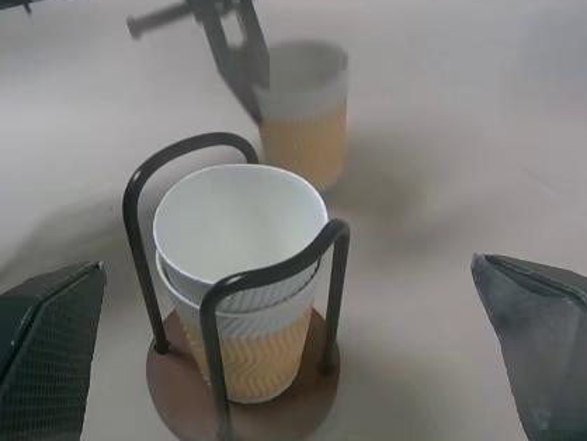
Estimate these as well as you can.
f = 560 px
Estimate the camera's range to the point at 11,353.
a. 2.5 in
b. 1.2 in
a
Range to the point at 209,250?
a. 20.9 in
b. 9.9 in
b
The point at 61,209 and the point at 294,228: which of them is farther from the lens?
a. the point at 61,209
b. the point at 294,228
a
